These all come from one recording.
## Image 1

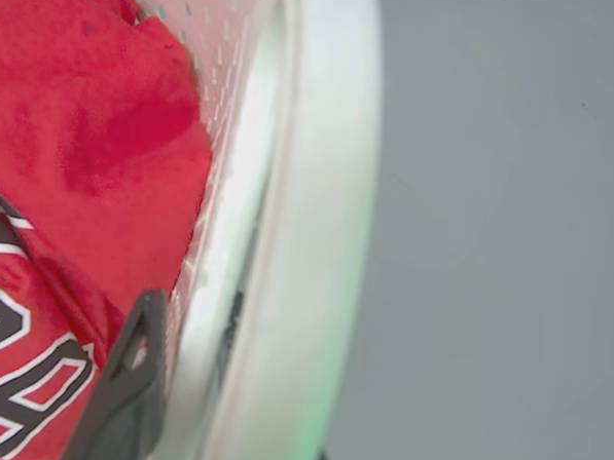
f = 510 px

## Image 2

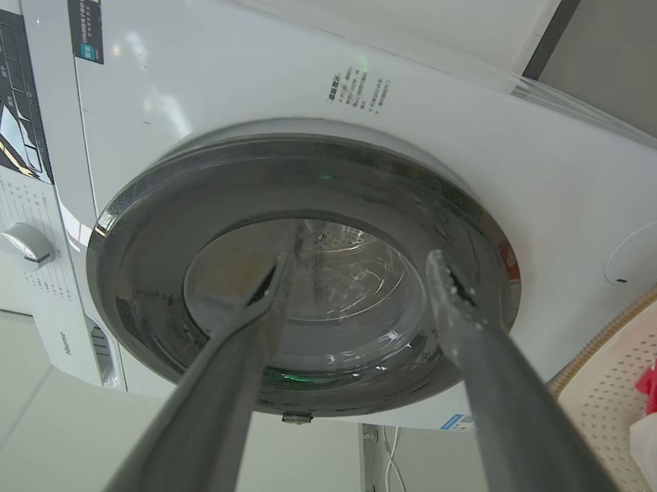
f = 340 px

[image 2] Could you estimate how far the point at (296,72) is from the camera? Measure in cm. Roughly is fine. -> The range from the camera to the point at (296,72) is 28 cm.
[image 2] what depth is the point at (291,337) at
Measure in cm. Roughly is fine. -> The camera's distance to the point at (291,337) comes out to 54 cm.
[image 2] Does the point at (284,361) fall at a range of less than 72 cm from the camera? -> Yes.
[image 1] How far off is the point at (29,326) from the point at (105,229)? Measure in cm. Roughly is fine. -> Between the point at (105,229) and the point at (29,326), the distance is 4 cm.
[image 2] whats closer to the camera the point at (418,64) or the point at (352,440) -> Of the point at (418,64) and the point at (352,440), nearest the camera position is the point at (418,64).
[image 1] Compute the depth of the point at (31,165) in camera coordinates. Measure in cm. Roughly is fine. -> As far as I can tell, the point at (31,165) is 16 cm from the camera.
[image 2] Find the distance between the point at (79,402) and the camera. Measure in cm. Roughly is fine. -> The camera is separated from the point at (79,402) by 117 cm.
